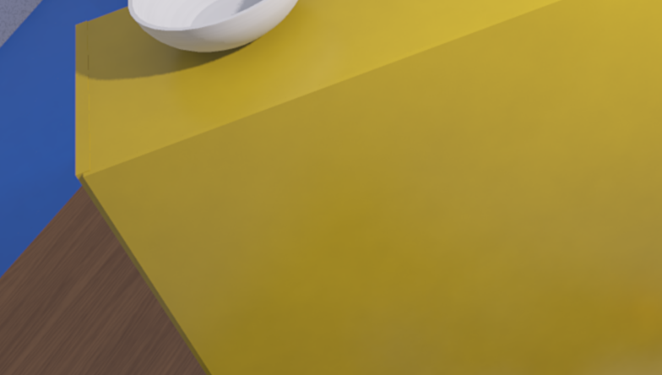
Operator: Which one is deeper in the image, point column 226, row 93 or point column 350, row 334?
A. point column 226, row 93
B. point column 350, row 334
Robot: B.
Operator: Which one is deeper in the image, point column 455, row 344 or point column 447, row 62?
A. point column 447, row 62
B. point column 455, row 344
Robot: B.
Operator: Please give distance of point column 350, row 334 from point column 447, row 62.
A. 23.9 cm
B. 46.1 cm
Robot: A.
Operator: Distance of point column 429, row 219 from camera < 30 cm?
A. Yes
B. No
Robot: B.
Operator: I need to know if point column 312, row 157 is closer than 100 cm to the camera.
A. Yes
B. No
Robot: A.
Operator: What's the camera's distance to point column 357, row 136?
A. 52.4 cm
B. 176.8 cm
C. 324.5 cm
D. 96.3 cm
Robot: A.
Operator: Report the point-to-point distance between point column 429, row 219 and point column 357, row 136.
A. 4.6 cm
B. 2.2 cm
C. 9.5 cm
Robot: C.
